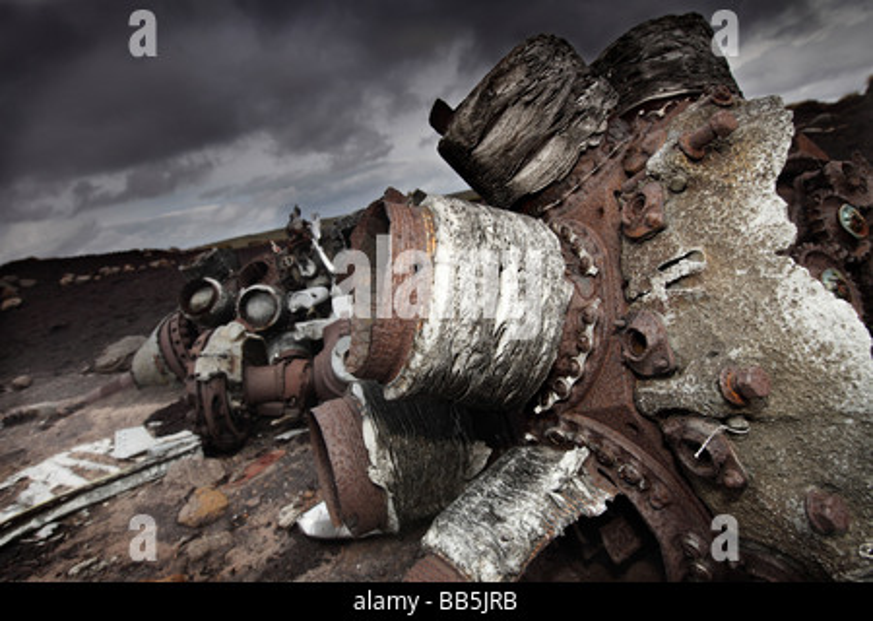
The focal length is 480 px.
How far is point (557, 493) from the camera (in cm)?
55.2
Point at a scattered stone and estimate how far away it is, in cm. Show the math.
Pixel: (194, 472)
Opposite edges: (163, 476), (224, 470)
Apparent size = sqrt((224 - 163)**2 + (476 - 470)**2) = 61 px
Real size ~ 14.0 cm
Distance = focal length * real size / apparent size = 480 * 14.0 / 61 = 110.2 cm
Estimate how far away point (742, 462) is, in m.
0.496
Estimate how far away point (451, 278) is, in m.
0.490
